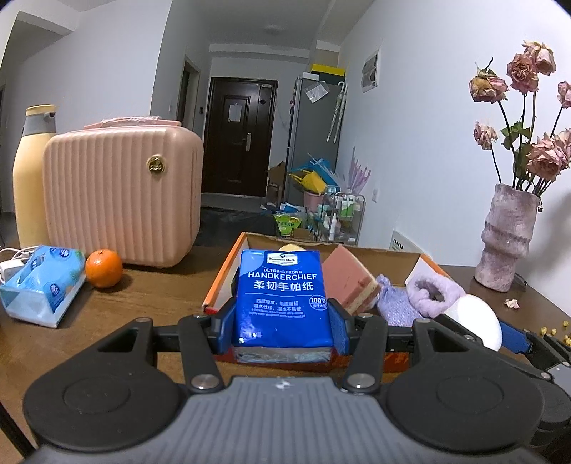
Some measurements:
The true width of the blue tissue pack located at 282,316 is 2 inches.
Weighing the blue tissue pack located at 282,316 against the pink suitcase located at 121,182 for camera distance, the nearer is the blue tissue pack.
